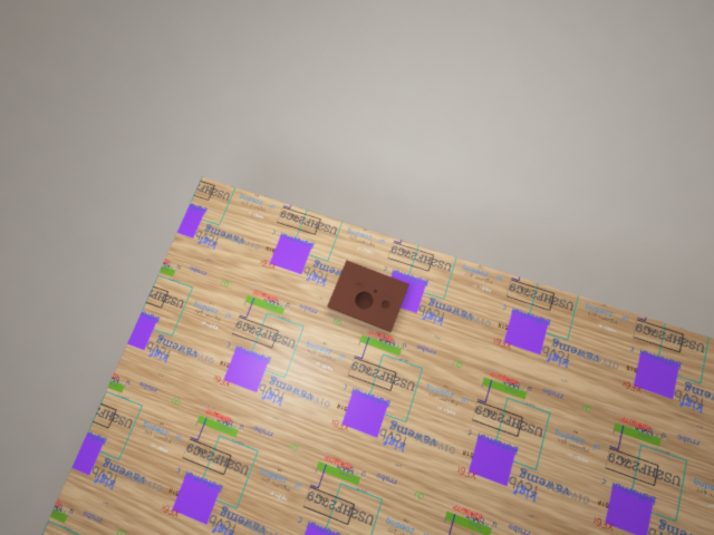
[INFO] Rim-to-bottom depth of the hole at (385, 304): 10 mm
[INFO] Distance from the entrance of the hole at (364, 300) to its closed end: 25 mm
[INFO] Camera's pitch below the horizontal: 77 deg
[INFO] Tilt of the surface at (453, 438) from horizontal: 0 deg
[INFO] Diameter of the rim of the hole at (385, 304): 20 mm
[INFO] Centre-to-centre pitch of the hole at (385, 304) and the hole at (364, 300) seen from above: 52 mm
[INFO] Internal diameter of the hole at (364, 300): 43 mm
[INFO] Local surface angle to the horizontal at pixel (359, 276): 0 deg
